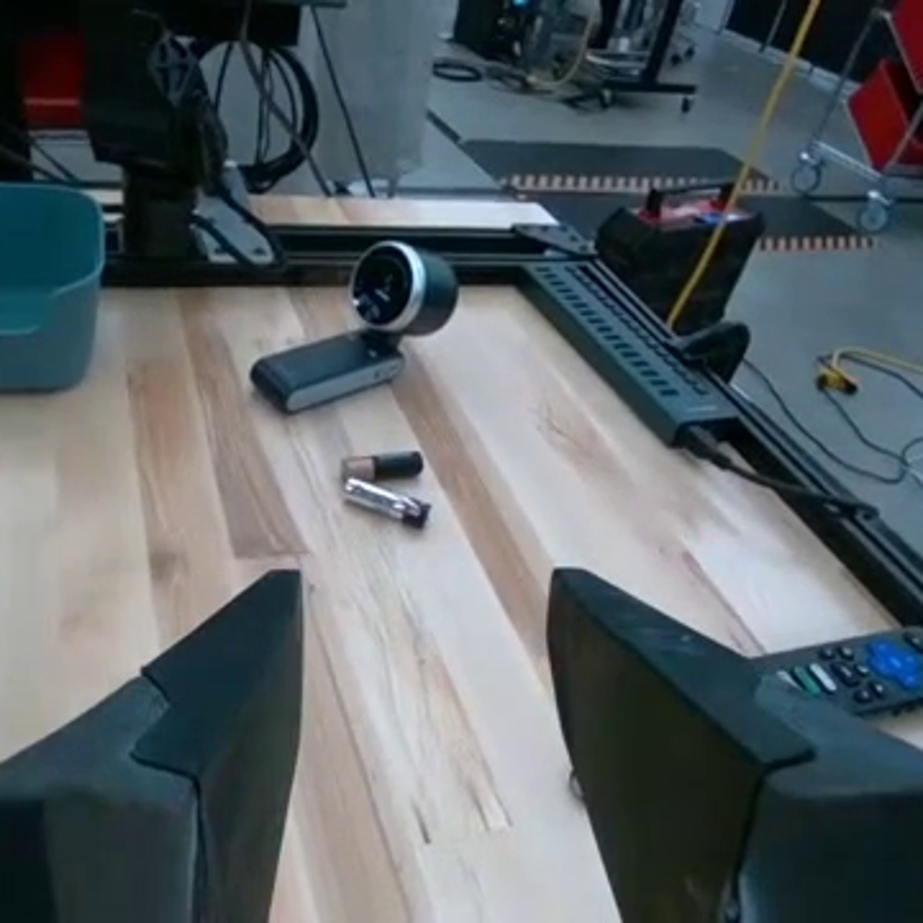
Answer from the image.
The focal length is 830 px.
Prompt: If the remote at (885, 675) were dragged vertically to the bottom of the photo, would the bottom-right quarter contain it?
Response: yes

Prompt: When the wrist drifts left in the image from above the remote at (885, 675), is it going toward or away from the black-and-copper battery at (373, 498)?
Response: toward

